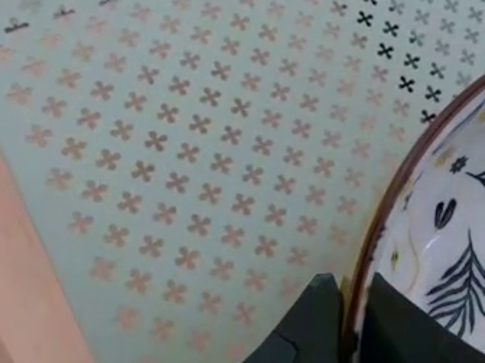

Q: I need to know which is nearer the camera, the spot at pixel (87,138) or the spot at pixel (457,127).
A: The spot at pixel (457,127).
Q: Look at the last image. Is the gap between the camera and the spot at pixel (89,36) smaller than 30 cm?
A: Yes.
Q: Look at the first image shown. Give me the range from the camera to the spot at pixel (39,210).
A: 15.0 cm.
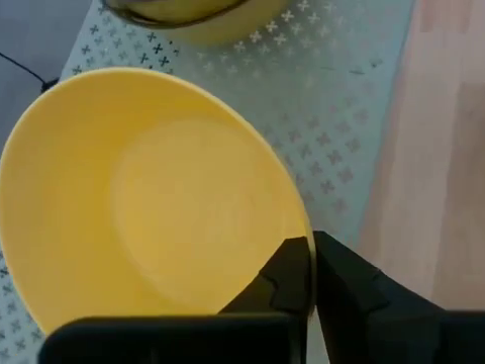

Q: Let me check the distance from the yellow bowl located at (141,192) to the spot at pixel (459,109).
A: 27.8 cm.
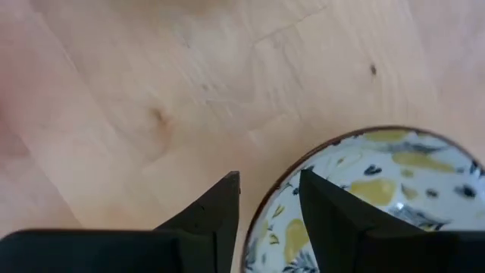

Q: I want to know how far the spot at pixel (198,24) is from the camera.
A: 13.9 cm.
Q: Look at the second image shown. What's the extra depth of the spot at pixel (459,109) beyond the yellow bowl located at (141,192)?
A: 12.7 cm.
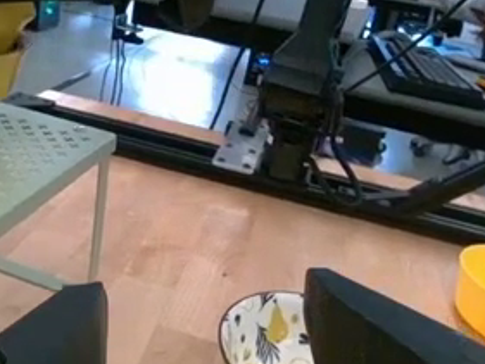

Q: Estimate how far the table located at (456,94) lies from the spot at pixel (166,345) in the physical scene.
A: 71.2 cm.
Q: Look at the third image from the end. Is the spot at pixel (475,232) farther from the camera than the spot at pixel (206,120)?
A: Yes.
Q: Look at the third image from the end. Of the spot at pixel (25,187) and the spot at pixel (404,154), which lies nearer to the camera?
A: The spot at pixel (25,187).
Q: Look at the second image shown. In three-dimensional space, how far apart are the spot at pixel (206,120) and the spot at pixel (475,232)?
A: 24.5 cm.
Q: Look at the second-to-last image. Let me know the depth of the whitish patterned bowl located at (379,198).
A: 14.7 cm.
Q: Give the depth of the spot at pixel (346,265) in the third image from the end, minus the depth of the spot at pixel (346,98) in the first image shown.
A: -9.8 cm.
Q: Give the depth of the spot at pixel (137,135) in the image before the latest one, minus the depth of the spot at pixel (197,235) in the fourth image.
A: -39.9 cm.
